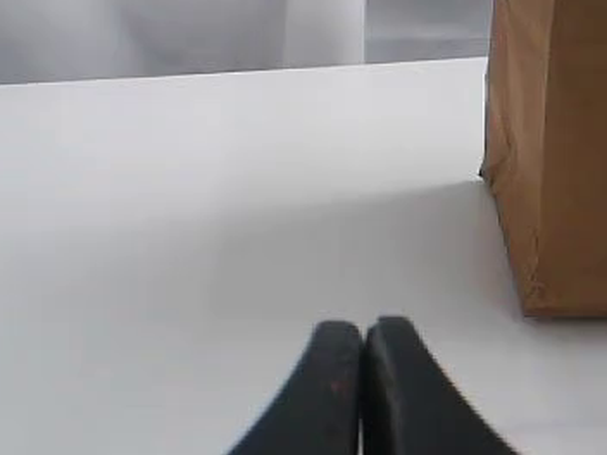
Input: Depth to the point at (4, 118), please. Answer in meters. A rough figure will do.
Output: 0.61 m
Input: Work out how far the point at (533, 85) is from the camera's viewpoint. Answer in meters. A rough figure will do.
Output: 0.35 m
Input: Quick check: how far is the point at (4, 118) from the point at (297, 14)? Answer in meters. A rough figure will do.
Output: 0.24 m
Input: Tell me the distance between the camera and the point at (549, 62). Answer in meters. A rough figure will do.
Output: 0.33 m
